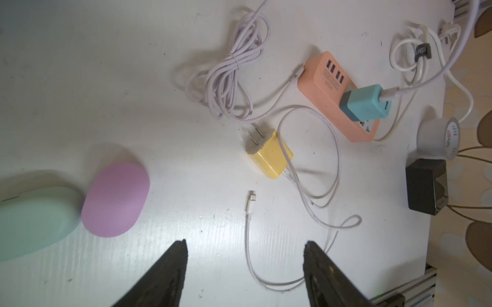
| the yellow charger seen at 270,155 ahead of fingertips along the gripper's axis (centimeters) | 12 |
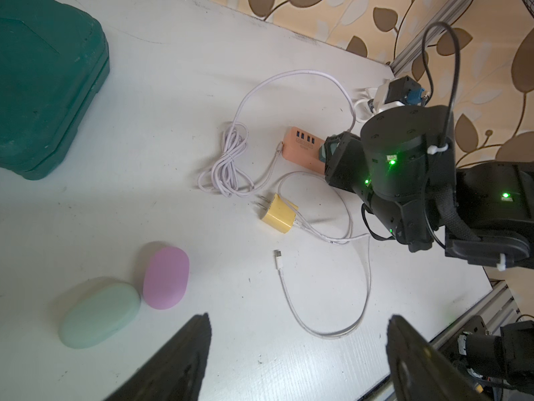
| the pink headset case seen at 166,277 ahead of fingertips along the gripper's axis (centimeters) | 11 |
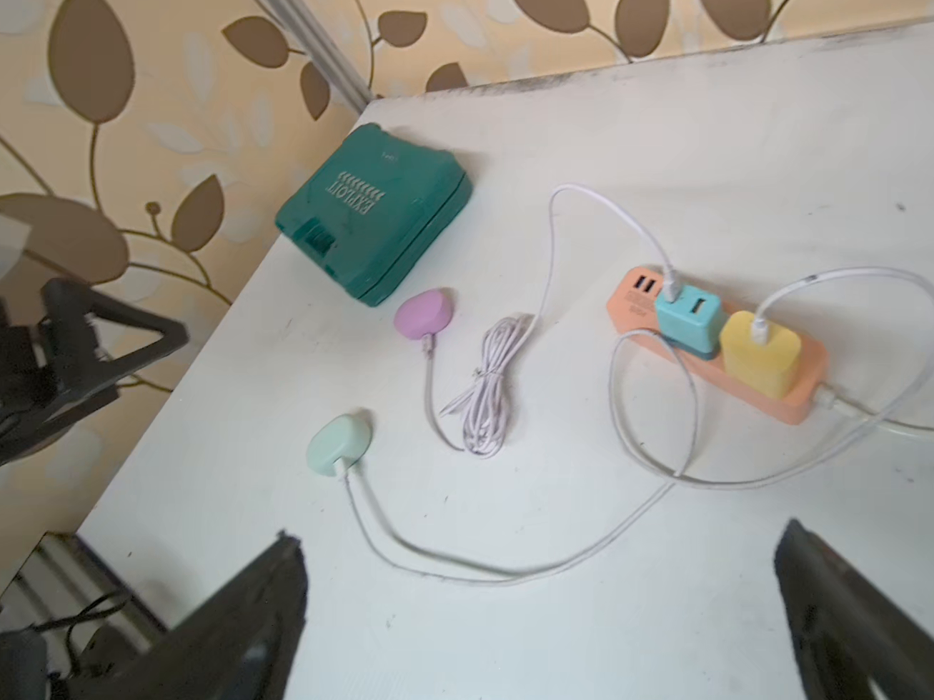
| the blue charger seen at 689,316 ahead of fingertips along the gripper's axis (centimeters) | 22 |
